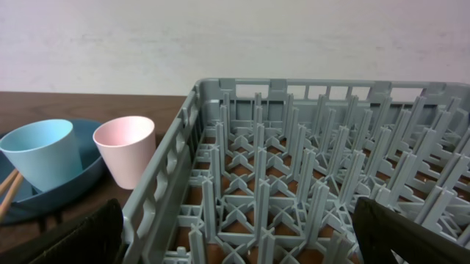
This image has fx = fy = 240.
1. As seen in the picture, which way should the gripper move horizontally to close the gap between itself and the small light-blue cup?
left
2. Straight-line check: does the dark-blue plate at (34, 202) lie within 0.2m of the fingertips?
no
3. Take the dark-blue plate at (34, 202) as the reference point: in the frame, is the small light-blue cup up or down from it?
up
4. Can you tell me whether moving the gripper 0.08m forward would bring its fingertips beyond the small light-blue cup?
no
